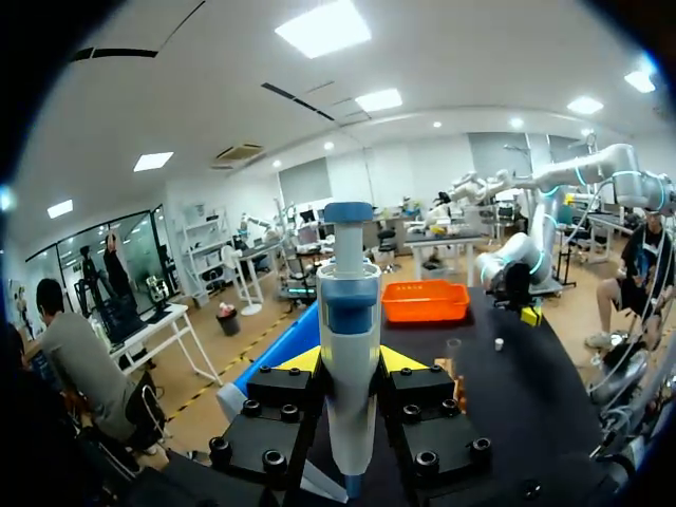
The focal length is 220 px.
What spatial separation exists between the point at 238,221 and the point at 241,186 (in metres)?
0.93

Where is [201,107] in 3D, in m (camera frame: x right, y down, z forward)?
(-1.599, -1.703, 1.569)

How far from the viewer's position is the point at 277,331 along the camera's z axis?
2309mm

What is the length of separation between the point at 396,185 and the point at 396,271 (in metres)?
2.63

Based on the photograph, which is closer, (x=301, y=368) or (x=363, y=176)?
(x=301, y=368)

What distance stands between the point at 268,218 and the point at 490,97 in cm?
579.2

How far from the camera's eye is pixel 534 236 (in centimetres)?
55.2

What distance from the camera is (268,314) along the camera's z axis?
9.019 feet

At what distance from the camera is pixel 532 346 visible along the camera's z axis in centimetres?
42.8

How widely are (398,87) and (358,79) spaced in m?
0.62

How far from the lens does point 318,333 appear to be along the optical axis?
1.069 feet

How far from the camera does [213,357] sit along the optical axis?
187.8 centimetres

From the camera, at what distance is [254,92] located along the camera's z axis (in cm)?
171.9

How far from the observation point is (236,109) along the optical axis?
6.386 feet

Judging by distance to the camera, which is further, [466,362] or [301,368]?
[466,362]

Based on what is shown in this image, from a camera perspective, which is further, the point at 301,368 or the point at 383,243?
the point at 383,243

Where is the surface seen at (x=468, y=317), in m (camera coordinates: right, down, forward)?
(0.399, 0.177, 0.663)

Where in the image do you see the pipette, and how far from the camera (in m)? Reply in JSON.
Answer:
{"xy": [349, 318], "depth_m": 0.082}
